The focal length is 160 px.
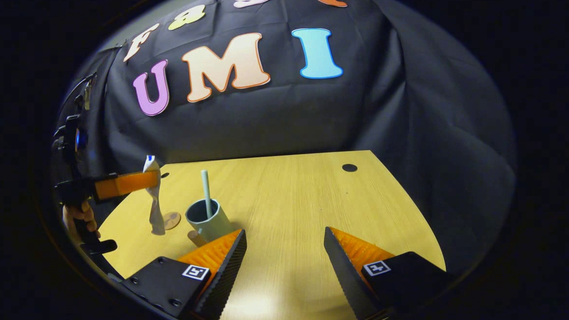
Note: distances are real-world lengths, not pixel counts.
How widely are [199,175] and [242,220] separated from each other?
0.375m

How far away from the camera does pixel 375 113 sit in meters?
0.588

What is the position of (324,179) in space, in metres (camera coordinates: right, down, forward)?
(0.130, 0.071, 0.497)

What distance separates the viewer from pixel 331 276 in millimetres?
196

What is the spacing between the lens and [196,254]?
0.084m

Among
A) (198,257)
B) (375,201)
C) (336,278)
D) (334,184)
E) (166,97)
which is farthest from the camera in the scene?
(166,97)

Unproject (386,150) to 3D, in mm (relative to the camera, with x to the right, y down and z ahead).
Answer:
(495, -57, 650)

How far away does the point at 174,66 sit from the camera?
452 mm

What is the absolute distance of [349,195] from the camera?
0.402 metres

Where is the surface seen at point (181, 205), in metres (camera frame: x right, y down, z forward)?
(-0.348, 0.170, 0.425)

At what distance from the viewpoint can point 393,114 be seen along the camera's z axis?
0.564 m

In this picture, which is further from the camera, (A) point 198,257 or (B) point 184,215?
(B) point 184,215

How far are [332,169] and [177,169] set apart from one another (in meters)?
0.763

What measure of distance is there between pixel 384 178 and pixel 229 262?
516 mm

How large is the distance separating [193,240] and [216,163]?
55.7 cm

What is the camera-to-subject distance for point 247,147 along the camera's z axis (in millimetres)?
706

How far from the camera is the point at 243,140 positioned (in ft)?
2.256

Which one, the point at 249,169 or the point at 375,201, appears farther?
the point at 249,169

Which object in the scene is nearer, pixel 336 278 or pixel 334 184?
pixel 336 278

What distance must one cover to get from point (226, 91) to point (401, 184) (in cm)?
102.7

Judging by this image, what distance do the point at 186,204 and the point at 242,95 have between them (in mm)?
514

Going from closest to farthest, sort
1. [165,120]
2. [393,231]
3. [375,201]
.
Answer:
[393,231] → [375,201] → [165,120]

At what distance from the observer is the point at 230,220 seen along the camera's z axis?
0.370m
